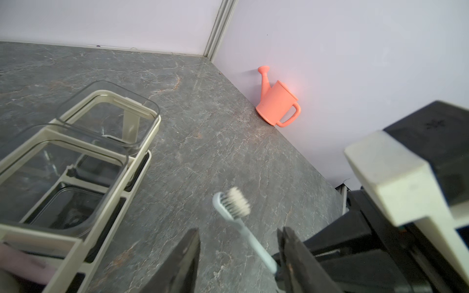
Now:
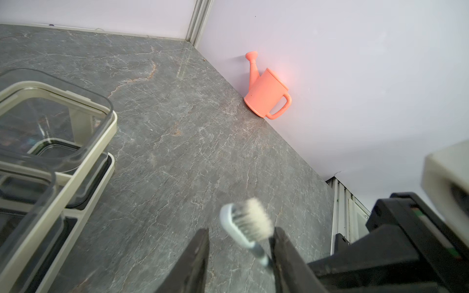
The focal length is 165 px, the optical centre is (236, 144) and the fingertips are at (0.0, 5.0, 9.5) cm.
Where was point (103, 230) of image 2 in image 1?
[143, 210]
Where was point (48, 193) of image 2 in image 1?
[122, 169]
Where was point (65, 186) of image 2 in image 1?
[131, 165]
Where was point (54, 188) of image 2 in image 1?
[126, 166]
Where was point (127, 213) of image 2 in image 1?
[161, 199]
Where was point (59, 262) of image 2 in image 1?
[113, 231]
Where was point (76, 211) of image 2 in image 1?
[125, 192]
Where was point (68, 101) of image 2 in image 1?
[126, 105]
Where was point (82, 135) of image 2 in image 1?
[129, 133]
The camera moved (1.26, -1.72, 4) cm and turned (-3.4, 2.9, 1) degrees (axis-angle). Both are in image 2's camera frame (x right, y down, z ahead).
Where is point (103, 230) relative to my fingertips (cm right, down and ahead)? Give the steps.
Same point in image 1: (143, 210)
Lens distortion: small
Corrected for the turn = (143, 210) rotated by (3.4, -2.9, -1) degrees = (135, 202)
Shift in x = 135 - 103 = 32 px
Pixels from centre = 135 - 236 = -101 px
Depth = (focal length * move right - pixels from centre * move ahead) / shift = (165 * 1.26 - (-101) * 4) / 32 = (207.9 - (-404)) / 32 = 611.9 / 32 = 19.1 cm
Right of the camera ≈ -15.4 cm
Down from the camera ≈ 9.3 cm
From the fingertips = (right, down, depth) - fingertips = (-15.4, 9.3, 19.1) - (0.0, 5.0, 9.5) = (-15.4, 4.3, 9.6) cm
Would closing now pinch that exact spot? no
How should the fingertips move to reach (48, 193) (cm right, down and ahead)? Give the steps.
Same point in image 1: (122, 169)
Lens distortion: small
Corrected for the turn = (122, 169) rotated by (3.4, -2.9, -1) degrees = (111, 162)
Shift in x = 111 - 48 = 63 px
Pixels from centre = 111 - 236 = -125 px
Depth = (focal length * move right - pixels from centre * move ahead) / shift = (165 * 1.26 - (-125) * 4) / 63 = (207.9 - (-500)) / 63 = 707.9 / 63 = 11.2 cm
Right of the camera ≈ -12.8 cm
Down from the camera ≈ 3.1 cm
From the fingertips = (right, down, depth) - fingertips = (-12.8, 3.1, 11.2) - (0.0, 5.0, 9.5) = (-12.8, -1.9, 1.7) cm
Would closing now pinch that exact spot? no
